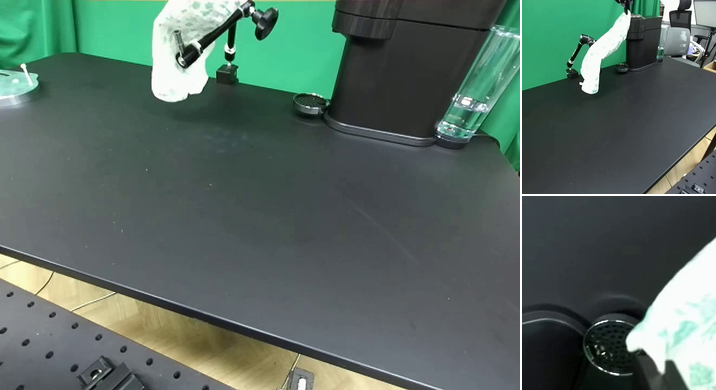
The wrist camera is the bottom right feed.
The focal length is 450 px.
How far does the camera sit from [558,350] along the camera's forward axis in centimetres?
55.7

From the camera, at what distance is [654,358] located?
0.159 metres

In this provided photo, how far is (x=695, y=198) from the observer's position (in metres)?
0.488

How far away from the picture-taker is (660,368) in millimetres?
158

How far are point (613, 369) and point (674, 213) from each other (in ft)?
0.712

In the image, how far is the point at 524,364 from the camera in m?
0.527

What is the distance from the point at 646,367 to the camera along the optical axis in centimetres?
15.6

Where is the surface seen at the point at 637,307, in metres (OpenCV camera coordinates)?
(0.023, 0.018, 0.572)

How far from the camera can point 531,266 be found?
1.849ft

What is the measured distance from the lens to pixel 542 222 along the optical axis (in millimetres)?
529

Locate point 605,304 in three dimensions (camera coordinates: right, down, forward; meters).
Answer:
(-0.018, 0.015, 0.578)

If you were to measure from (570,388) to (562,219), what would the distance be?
0.199m

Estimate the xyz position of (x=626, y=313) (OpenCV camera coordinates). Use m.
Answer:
(0.009, 0.026, 0.580)

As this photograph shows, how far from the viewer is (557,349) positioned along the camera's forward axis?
1.830ft

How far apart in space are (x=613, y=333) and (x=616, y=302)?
0.042 metres
